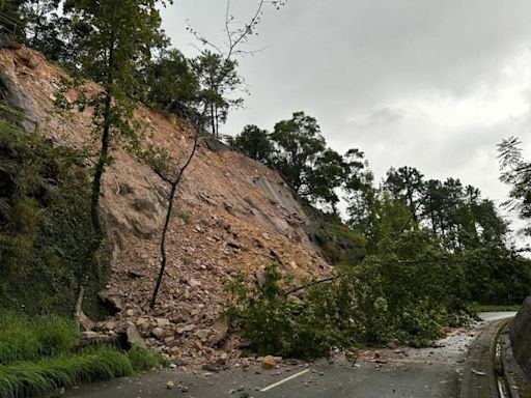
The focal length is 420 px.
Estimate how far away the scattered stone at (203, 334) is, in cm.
1003.9
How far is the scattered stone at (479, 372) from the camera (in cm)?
771.7
